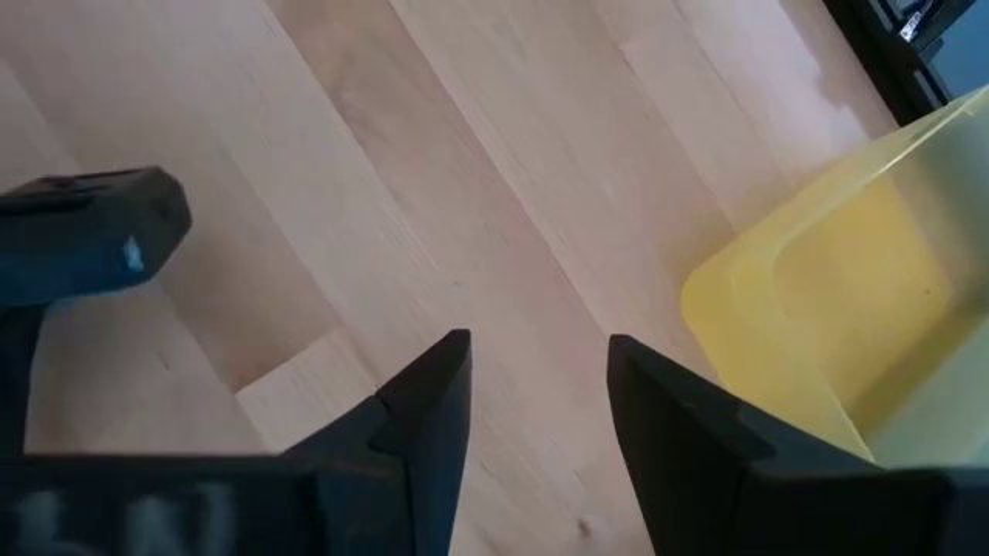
| the yellow bin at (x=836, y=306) left or right of hand | right |
| forward reach from the fingertips to the yellow bin | 14.7 cm |
